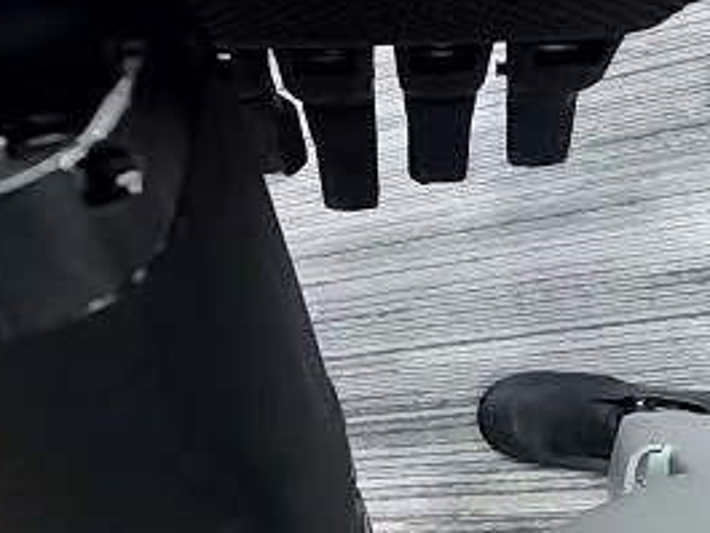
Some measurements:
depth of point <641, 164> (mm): 549
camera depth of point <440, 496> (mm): 575
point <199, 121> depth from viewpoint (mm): 55
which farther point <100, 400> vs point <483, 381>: point <483, 381>
